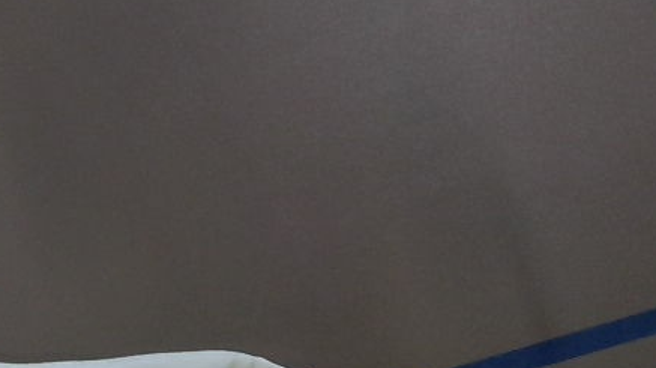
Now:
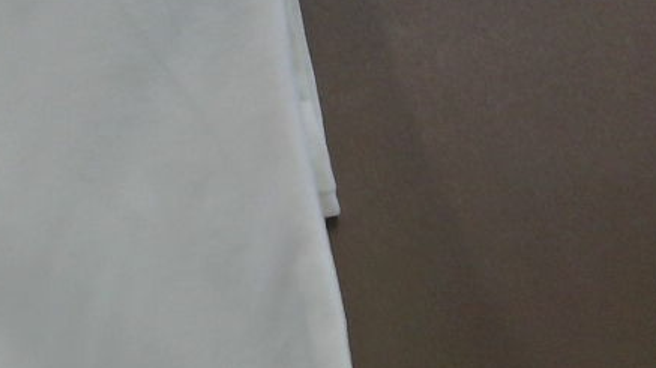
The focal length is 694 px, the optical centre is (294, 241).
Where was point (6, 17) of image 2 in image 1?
out of view
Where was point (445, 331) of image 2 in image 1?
out of view
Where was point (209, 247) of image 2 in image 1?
out of view
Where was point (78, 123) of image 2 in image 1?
out of view
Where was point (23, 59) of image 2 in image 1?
out of view
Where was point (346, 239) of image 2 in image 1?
out of view
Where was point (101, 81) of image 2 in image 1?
out of view
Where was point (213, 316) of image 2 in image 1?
out of view
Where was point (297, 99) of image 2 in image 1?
out of view
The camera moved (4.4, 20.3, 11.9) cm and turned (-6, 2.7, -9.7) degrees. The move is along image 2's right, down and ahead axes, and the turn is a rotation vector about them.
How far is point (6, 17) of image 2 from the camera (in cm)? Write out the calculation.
In image 1: out of view, so can't triangulate
Estimated depth ≈ 20.1 cm
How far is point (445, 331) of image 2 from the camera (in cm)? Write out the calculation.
In image 1: out of view, so can't triangulate
Estimated depth ≈ 17.8 cm
